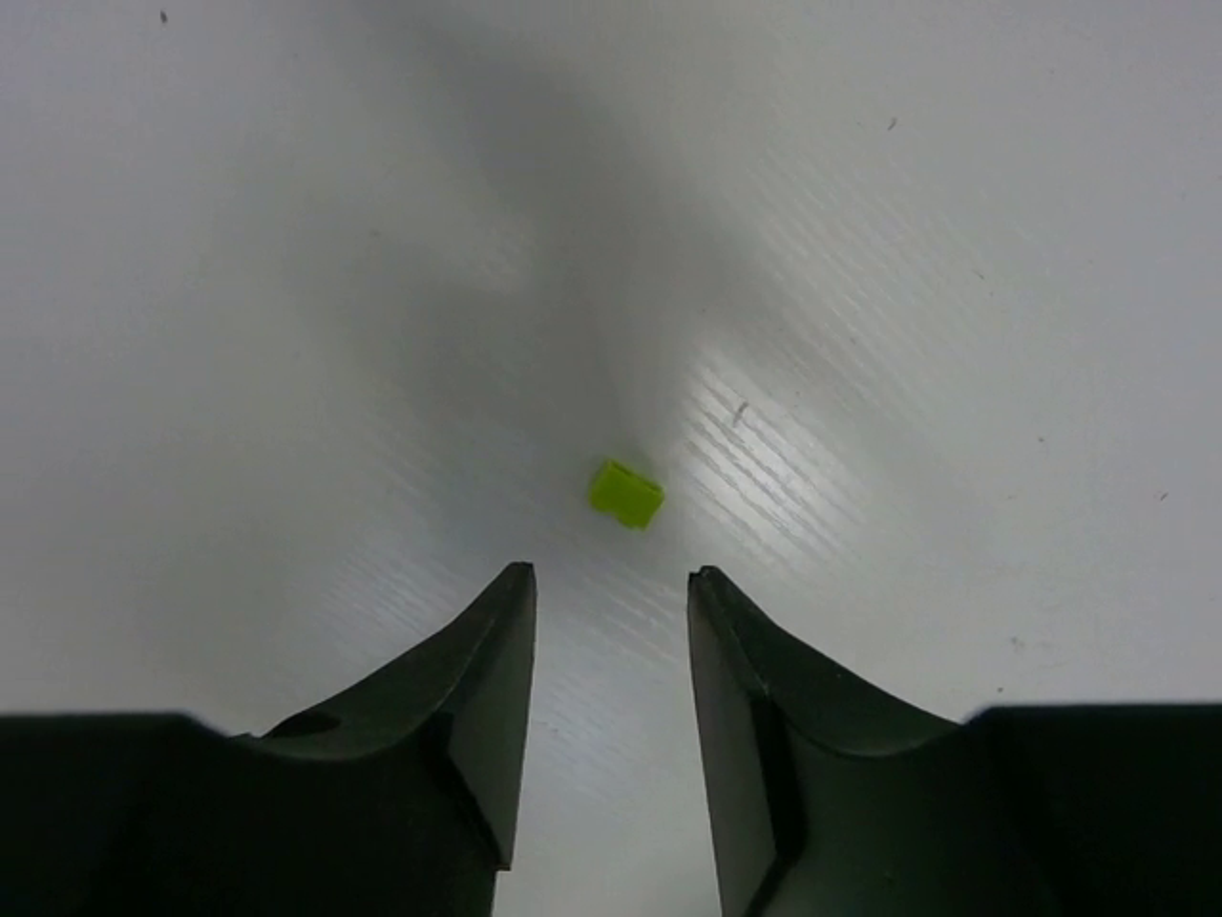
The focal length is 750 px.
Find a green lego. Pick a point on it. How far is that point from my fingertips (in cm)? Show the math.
Where the fingertips would meet: at (610, 577), depth: about 14.9 cm
Green lego: at (625, 495), depth: about 17.7 cm
Forward = object depth - fingertip depth = 17.7 - 14.9 = 2.8 cm
Right of the fingertips: about 0.3 cm
Down from the fingertips: about -1.5 cm
Total distance = sqrt(forward^2 + right^2 + down^2) = sqrt(2.8^2 + 0.3^2 + (-1.5)^2) = 3.2 cm
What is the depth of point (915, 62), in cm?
15.6
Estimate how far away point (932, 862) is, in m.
0.046
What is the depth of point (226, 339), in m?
0.166
